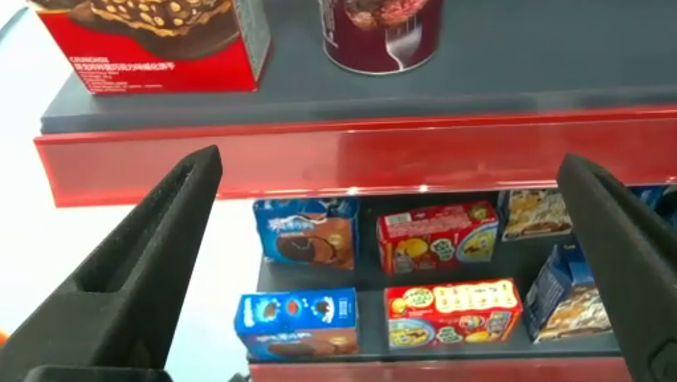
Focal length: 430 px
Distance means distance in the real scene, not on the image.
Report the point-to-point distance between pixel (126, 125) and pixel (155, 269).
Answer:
roughly 0.173 m
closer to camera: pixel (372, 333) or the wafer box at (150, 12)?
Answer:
the wafer box at (150, 12)
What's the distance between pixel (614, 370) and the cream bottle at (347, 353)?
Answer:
not in view
